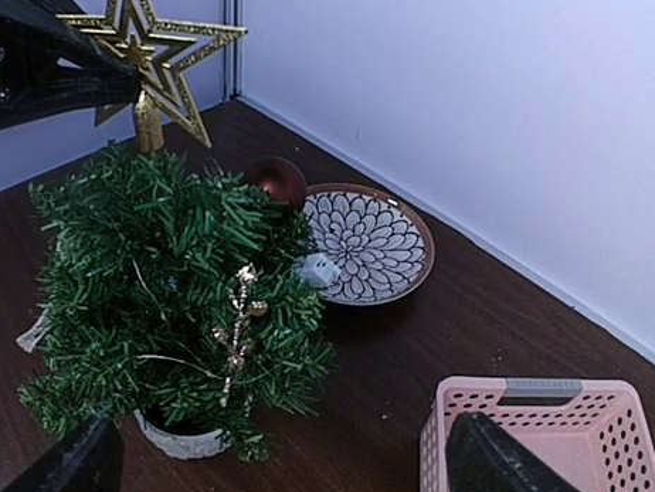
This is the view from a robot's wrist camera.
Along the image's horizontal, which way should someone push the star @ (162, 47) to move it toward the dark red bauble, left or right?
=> right
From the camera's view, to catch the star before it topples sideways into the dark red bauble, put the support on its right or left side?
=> right
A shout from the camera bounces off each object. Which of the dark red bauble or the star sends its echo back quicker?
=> the star
